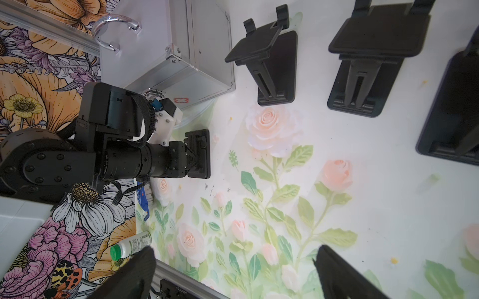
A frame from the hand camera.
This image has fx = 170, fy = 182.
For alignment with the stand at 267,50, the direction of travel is right.
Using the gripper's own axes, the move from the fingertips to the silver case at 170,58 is 0.096 m to the left, 0.098 m up and 0.212 m forward.
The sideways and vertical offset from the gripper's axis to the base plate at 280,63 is 0.080 m to the right and 0.092 m up.
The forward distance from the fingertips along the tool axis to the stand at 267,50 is 0.175 m.
